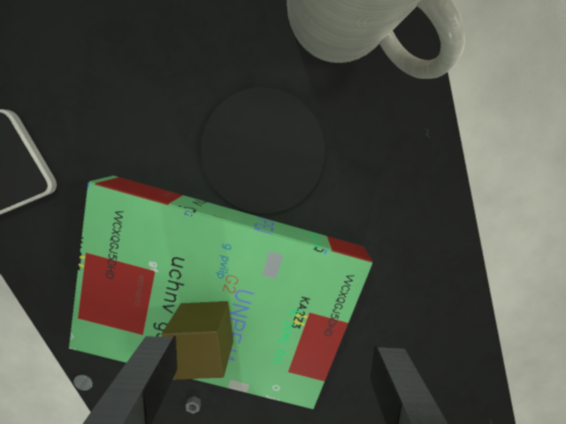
How far away from the viewer does the nut seen at [191, 404] sit? Report lengths in centimetres. Format: JSON
=> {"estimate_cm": 28.8}
What's the distance to the book seen at [212, 261] from the camera position? Report lengths in centimetres. Format: JSON
=> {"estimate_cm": 22.2}
From the camera, how far is point [308, 47]? Report lengths in centimetres. Format: JSON
=> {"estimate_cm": 20.2}
